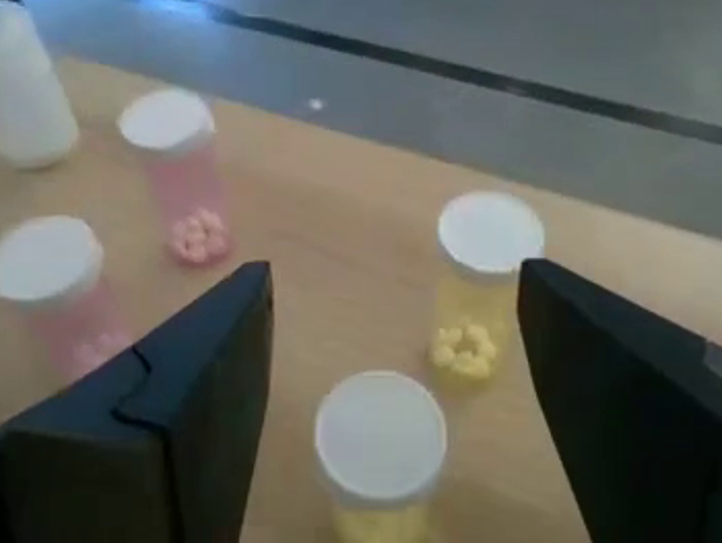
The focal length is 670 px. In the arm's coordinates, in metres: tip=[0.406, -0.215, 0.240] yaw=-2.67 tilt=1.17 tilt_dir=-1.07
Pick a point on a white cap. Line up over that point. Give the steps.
White cap: pixel (382, 442)
Going straight down, the gripper lands at: (407, 399)
Gap right in the picture ≈ -0.005 m
Gap up in the picture ≈ -0.008 m
Picture right, in the arm's axes = (cos(yaw), sin(yaw)) = (cos(-2.67), sin(-2.67)) = (-0.891, -0.454)
Picture up, in the arm's axes = (-sin(yaw), cos(yaw)) = (0.454, -0.891)
Move = gap right · picture right + gap up · picture up = -0.005 · (-0.891, -0.454) + (-0.008) · (0.454, -0.891) = (0.001, 0.009) m
New position = tip + move = (0.406, -0.215) + (0.001, 0.009) = (0.407, -0.206) m
Length of the move = √(0.001² + 0.009²) = 0.009 m
Lined up before the move (within 0.02 m)? 0.009 < 0.02, so yes
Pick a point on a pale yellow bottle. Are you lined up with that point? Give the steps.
Pale yellow bottle: pixel (487, 230)
Going straight down, the gripper lands at: (407, 399)
Gap right in the picture ≈ 0.022 m
Gap up in the picture ≈ 0.044 m
Picture right, in the arm's axes = (cos(yaw), sin(yaw)) = (cos(-2.67), sin(-2.67)) = (-0.891, -0.454)
Picture up, in the arm's axes = (-sin(yaw), cos(yaw)) = (0.454, -0.891)
Move = gap right · picture right + gap up · picture up = 0.022 · (-0.891, -0.454) + 0.044 · (0.454, -0.891) = (0.000, -0.049) m
New position = tip + move = (0.406, -0.215) + (0.000, -0.049) = (0.406, -0.264) m
Length of the move = √(0.000² + (-0.049)²) = 0.049 m
Lined up (within 0.02 m)? 0.049 ≥ 0.02, so no
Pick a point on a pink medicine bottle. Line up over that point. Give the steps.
Pink medicine bottle: pixel (168, 122)
Going straight down, the gripper lands at: (407, 399)
Gap right in the picture ≈ -0.064 m
Gap up in the picture ≈ 0.088 m
Picture right, in the arm's axes = (cos(yaw), sin(yaw)) = (cos(-2.67), sin(-2.67)) = (-0.891, -0.454)
Picture up, in the arm's axes = (-sin(yaw), cos(yaw)) = (0.454, -0.891)
Move = gap right · picture right + gap up · picture up = -0.064 · (-0.891, -0.454) + 0.088 · (0.454, -0.891) = (0.097, -0.049) m
New position = tip + move = (0.406, -0.215) + (0.097, -0.049) = (0.503, -0.264) m
Length of the move = √(0.097² + (-0.049)²) = 0.109 m
Lined up before the move (within 0.02 m)? 0.109 ≥ 0.02, so no
